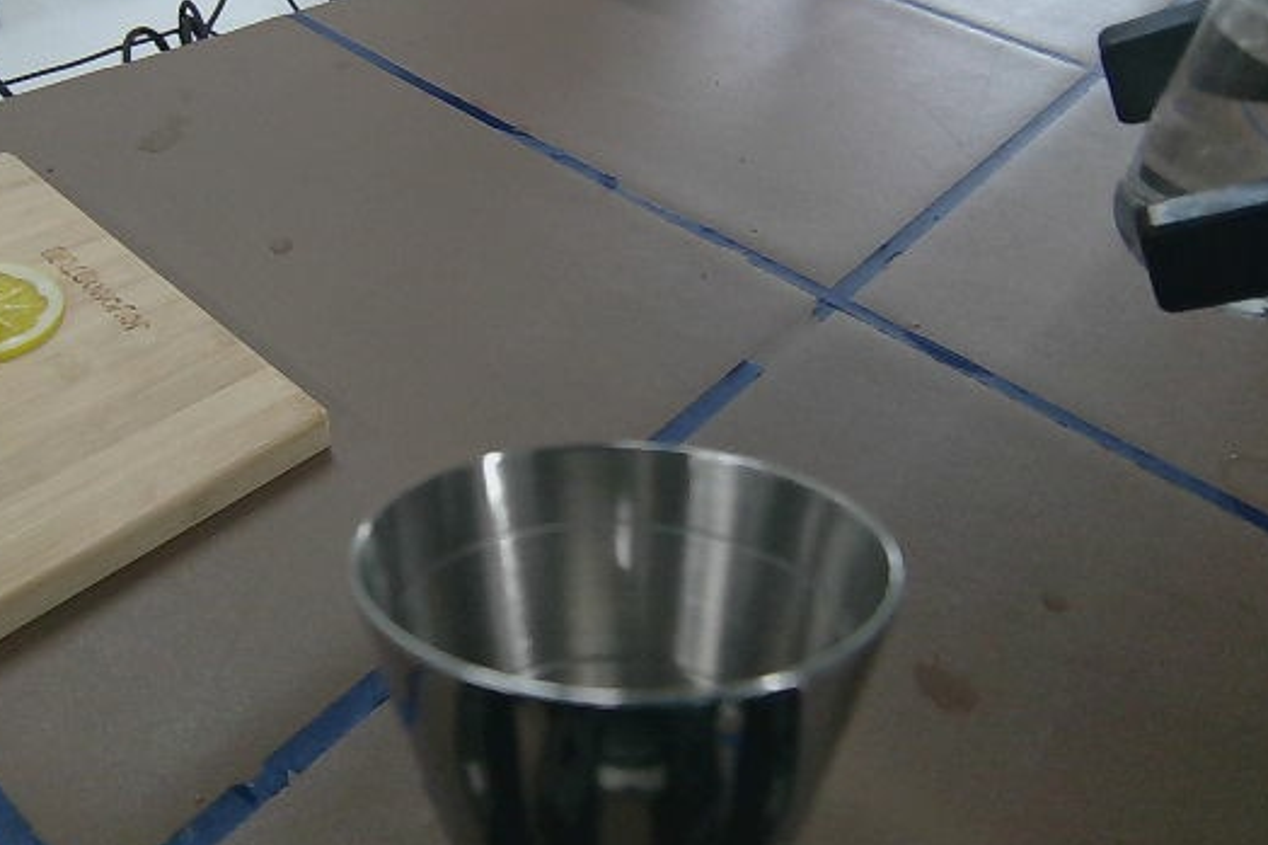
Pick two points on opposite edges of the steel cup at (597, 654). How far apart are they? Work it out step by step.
Physical size ≈ 6.1 cm
Endpoints: (381, 654), (872, 654)
Apparent size = 872 - 381 = 491 px
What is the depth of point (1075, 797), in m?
0.336
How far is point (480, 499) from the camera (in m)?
0.189
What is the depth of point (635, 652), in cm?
18.9
